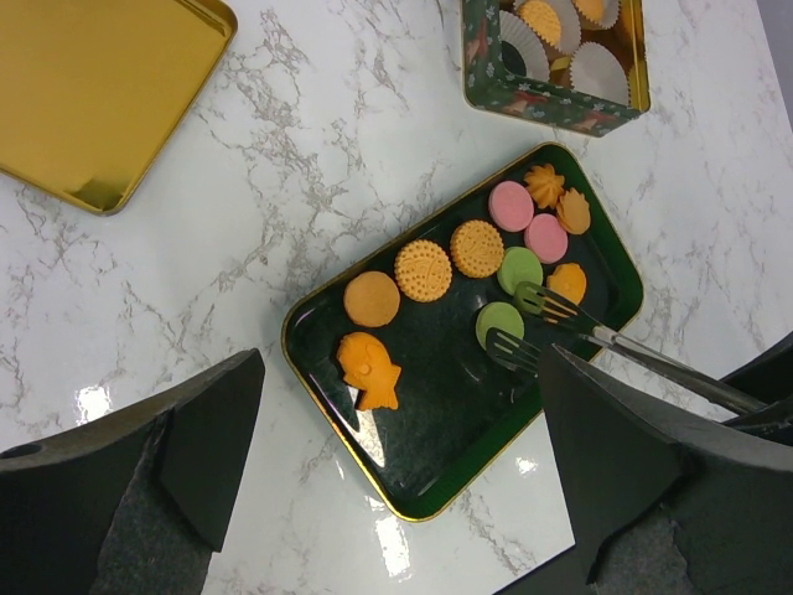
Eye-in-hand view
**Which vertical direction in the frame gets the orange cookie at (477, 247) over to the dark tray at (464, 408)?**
Down.

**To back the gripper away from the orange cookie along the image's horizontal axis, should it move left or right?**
Left.

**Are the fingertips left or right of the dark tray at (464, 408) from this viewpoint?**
Left.

